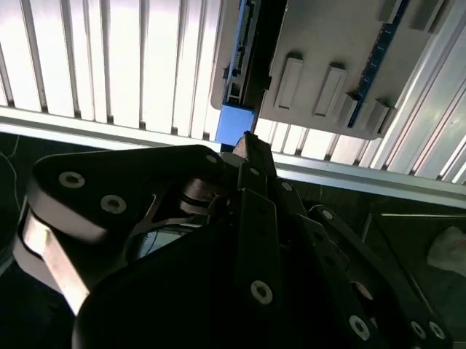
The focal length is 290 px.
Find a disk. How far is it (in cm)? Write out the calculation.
Location: (234, 119)
Opposite edges: (231, 145), (238, 107)
Span in pixels = sqrt((238 - 231)**2 + (145 - 107)**2) = 39 px
Physical span ~ 2.6 cm
Depth = focal length * physical span / span in pixels = 290 * 2.6 / 39 = 19.3 cm
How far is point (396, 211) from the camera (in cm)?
126.4
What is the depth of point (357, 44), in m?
0.29
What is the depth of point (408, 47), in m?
0.29
